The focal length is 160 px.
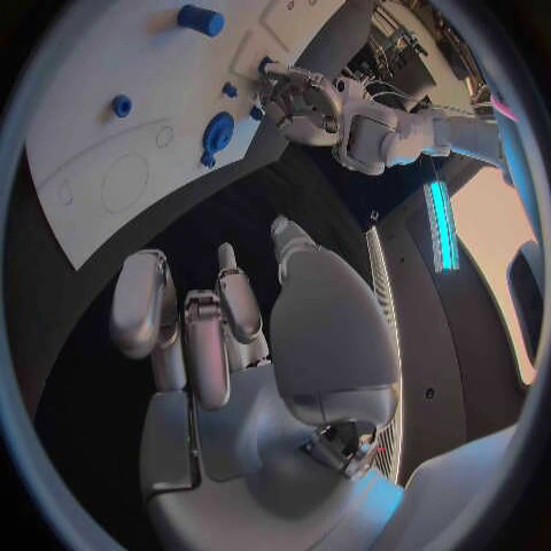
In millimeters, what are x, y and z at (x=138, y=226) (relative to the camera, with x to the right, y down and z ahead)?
(-215, -64, 191)

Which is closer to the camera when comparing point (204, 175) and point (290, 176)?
point (204, 175)

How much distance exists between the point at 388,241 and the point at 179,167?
9.163ft

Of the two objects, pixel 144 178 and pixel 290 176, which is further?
pixel 290 176

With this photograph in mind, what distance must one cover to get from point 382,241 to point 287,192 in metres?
1.934

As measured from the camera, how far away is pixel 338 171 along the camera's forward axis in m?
2.162

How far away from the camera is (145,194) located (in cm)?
15.7

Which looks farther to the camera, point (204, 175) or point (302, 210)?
point (302, 210)

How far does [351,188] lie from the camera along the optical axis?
7.304ft

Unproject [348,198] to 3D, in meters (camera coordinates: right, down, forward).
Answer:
(1.289, -1.045, 2.286)

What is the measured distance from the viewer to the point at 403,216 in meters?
2.002

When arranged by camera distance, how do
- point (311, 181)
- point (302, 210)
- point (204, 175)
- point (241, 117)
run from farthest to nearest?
point (311, 181), point (302, 210), point (204, 175), point (241, 117)

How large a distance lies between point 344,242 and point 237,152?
178.6 cm

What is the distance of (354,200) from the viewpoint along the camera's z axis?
2.283 metres

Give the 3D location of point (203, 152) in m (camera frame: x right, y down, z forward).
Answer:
(-0.113, -0.167, 0.214)

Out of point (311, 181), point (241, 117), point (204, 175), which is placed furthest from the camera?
point (311, 181)

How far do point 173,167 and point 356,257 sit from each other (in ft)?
7.107

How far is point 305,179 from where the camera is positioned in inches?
64.08

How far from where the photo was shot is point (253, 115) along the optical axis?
235mm

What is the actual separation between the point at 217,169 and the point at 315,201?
1487mm

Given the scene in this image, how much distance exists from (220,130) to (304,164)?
1.905m

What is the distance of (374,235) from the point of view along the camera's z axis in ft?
7.525

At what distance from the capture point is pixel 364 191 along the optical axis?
86.82 inches
